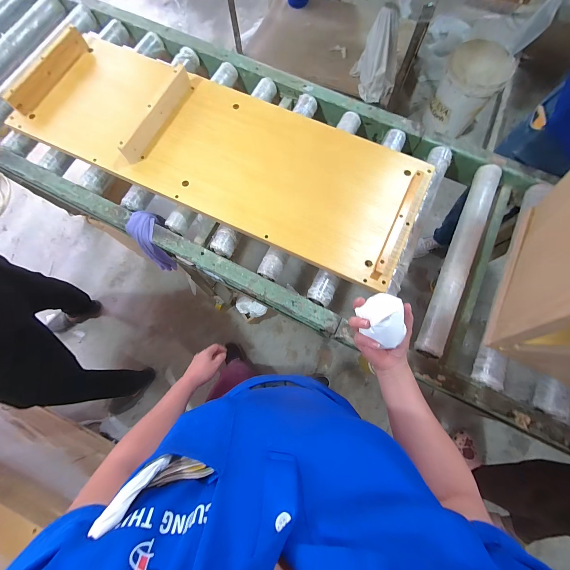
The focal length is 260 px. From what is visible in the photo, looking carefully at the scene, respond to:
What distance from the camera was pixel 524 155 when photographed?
2.544 feet

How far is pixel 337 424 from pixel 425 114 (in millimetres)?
1946

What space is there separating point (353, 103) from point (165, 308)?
118.9 cm

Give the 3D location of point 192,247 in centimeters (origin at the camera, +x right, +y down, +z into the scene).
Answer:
(-25.1, -10.0, 70.7)

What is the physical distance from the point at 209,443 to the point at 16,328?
2.345ft

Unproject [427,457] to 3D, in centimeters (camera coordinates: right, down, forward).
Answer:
(20.6, 25.1, 38.1)

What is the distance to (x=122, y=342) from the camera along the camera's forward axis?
1.382m

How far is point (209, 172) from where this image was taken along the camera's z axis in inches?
28.91

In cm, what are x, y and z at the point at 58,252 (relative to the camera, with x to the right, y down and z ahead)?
(-129.1, -18.5, 149.5)

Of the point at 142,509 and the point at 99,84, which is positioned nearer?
the point at 142,509

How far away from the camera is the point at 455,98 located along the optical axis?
1.365m

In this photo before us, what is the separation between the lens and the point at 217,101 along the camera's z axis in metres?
0.783

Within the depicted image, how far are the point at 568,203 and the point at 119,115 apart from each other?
3.853 ft

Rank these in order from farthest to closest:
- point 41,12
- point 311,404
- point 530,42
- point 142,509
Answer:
point 530,42 > point 41,12 > point 311,404 > point 142,509

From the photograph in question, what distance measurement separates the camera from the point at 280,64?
150.7 cm

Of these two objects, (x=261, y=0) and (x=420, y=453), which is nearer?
(x=420, y=453)

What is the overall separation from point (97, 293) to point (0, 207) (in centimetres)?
87.5

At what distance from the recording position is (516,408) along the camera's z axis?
1.958ft

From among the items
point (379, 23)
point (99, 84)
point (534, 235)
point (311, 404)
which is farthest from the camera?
point (379, 23)

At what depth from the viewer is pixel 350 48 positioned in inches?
62.04

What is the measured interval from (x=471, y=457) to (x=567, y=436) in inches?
29.49

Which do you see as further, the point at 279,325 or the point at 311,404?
the point at 279,325

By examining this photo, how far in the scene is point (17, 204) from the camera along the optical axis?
1572mm
